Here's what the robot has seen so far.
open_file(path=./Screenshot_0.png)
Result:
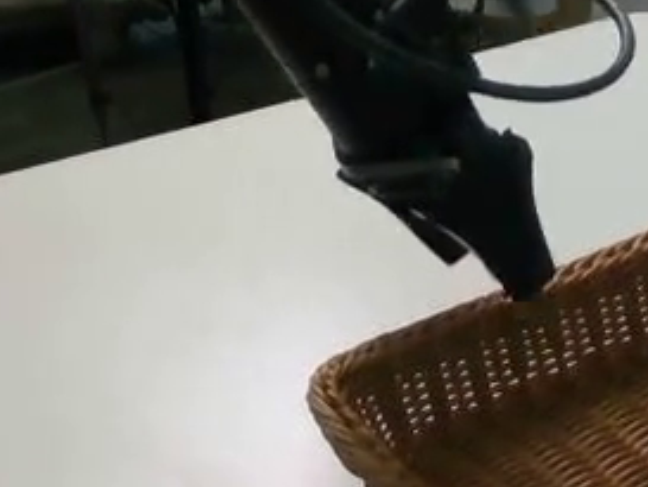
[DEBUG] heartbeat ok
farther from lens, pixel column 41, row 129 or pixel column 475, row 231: Pixel column 41, row 129
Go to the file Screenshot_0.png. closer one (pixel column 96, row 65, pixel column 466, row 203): Pixel column 466, row 203
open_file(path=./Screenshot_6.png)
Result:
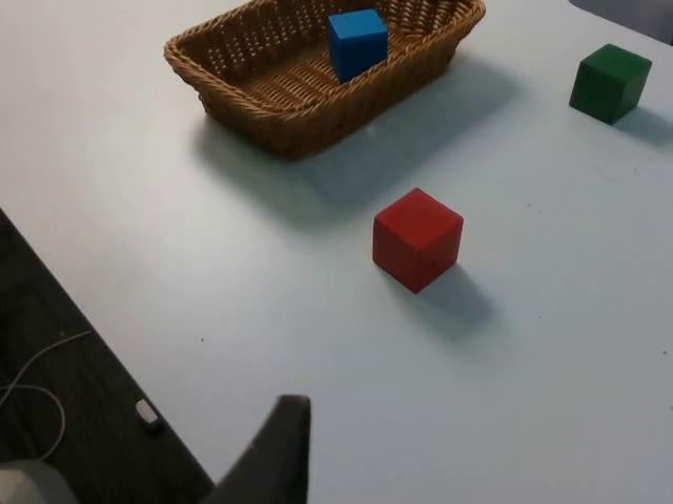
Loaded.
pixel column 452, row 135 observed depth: 24.8 inches
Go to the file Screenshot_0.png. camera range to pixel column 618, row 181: 35.9 inches
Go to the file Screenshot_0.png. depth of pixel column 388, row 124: 22.6 inches
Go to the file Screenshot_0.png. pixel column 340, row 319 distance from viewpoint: 31.2 inches
